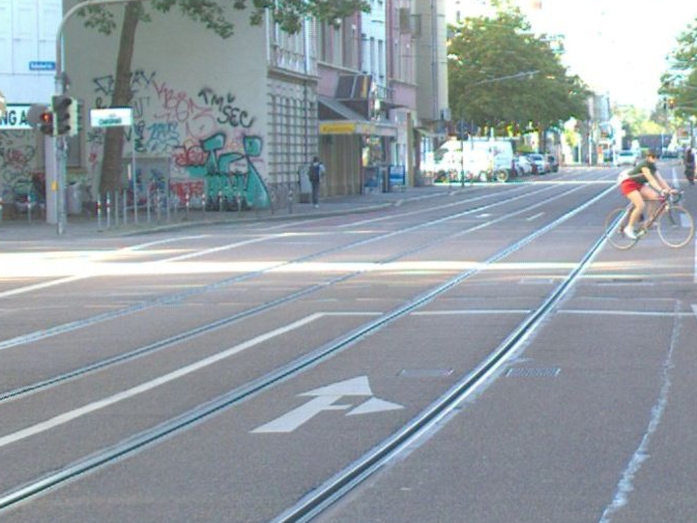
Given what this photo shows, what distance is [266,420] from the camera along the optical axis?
21.4 m

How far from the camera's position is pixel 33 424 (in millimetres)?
21772

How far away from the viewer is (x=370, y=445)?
19432 millimetres

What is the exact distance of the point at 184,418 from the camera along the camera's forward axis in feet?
70.4

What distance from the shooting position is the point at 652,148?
57.0 metres

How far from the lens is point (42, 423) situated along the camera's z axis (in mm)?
21647

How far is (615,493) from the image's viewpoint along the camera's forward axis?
16.5 m
